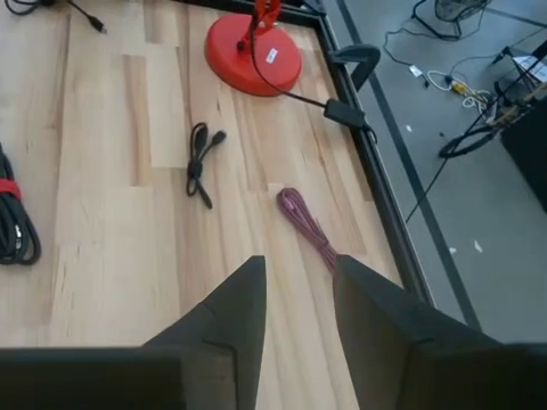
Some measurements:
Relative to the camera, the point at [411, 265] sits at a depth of 462 mm.
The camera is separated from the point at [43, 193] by 363 mm.
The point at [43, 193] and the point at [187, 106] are 203 mm apart.
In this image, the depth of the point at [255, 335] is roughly 73 mm.
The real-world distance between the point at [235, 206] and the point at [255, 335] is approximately 364 mm.
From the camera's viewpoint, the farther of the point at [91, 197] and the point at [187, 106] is the point at [187, 106].
